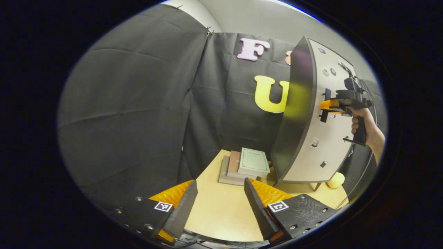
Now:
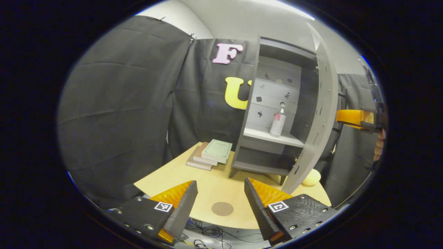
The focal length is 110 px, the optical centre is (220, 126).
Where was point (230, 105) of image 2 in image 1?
[260, 108]
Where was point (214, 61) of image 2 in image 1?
[239, 56]
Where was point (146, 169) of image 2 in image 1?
[158, 183]
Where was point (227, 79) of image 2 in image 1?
[256, 77]
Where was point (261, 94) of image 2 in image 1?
hidden
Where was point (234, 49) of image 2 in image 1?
[260, 46]
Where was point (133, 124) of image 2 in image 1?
[141, 130]
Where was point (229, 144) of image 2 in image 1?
[262, 153]
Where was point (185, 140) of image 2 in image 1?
[205, 148]
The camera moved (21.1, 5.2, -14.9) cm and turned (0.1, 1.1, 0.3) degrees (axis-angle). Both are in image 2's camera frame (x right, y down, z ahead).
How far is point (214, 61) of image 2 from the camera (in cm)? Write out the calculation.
Same point in image 1: (239, 56)
Lens distortion: too large to triangulate
Depth by eye ≈ 95.1 cm
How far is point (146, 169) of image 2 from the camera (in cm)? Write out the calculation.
Same point in image 1: (158, 183)
Lens distortion: too large to triangulate
Depth by eye ≈ 82.3 cm
